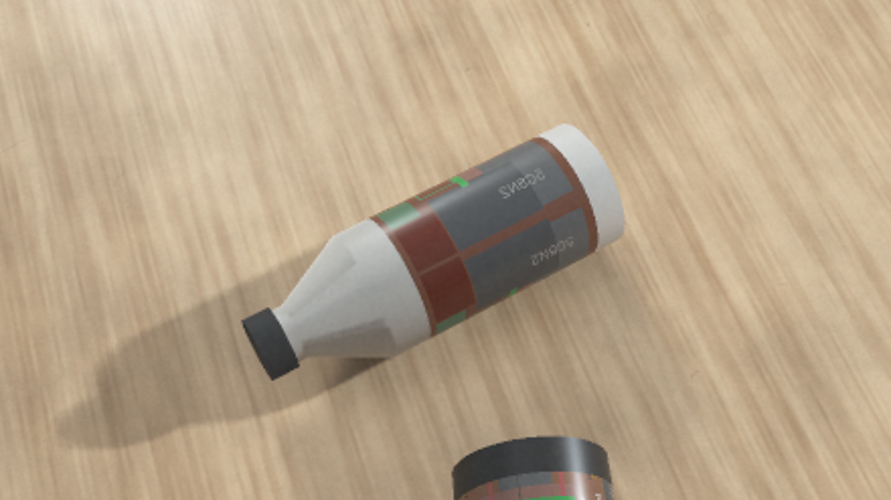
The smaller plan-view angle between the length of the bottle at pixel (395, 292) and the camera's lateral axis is 30°.
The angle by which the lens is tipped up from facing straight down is 31°.
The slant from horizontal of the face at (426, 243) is 12°.
